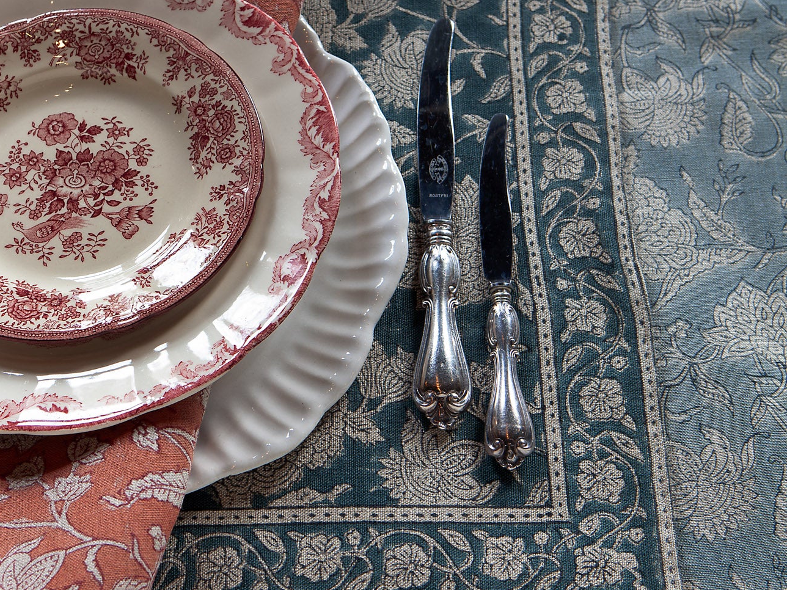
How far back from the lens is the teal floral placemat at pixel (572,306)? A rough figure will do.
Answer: 0.58 metres.
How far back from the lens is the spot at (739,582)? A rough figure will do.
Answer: 0.53 metres.
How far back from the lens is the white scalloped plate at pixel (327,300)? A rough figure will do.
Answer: 0.52 metres.
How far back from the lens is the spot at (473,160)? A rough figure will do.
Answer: 0.60 metres.
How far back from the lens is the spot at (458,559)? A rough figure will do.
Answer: 0.53 metres.
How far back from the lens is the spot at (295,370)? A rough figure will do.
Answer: 0.52 metres.
